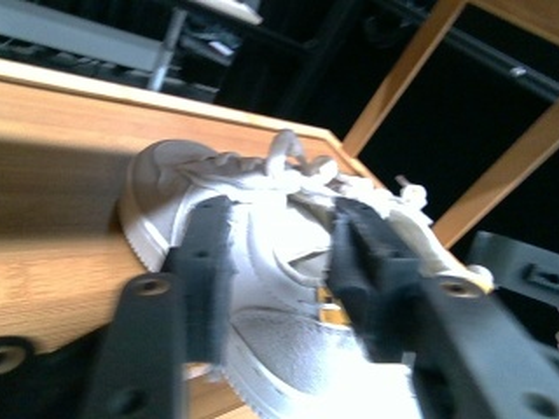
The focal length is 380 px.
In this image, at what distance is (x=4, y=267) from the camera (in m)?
0.14

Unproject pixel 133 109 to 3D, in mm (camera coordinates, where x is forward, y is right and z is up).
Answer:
(275, -109, 75)

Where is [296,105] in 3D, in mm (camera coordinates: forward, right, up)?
(1594, 66, 434)

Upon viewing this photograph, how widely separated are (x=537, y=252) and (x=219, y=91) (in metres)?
1.76

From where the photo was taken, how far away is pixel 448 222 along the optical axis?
34.5 centimetres

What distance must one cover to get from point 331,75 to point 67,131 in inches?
56.62

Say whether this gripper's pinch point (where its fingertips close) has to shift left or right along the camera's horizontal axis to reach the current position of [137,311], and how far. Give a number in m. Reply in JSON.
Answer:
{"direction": "left", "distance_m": 0.025}

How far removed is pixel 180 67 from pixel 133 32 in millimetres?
316

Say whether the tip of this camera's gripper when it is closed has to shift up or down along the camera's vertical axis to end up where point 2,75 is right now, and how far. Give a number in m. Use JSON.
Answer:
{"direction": "up", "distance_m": 0.085}

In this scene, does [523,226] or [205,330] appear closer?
[205,330]

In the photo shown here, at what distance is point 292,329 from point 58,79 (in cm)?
24.4

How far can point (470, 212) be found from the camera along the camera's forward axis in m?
0.33

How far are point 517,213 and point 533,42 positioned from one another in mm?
445

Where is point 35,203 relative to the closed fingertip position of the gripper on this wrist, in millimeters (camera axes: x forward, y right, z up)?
(55, -114, 5)

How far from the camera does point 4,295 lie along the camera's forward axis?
130 mm

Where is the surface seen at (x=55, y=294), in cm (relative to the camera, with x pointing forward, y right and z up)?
(14.0, -8.7, -3.3)

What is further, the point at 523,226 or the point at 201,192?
the point at 523,226

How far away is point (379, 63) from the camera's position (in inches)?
54.74

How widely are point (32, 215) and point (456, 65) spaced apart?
1.24 meters

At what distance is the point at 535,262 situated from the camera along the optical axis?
195 millimetres

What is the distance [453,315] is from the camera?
0.07 metres

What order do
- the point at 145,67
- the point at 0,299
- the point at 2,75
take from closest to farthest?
the point at 0,299
the point at 2,75
the point at 145,67

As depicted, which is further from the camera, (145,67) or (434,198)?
(145,67)

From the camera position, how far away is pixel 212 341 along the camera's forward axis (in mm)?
82

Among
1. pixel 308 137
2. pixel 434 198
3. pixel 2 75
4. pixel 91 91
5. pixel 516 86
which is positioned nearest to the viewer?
pixel 2 75

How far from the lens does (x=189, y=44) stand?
6.239 ft

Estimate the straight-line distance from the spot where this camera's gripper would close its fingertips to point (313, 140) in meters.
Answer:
0.32
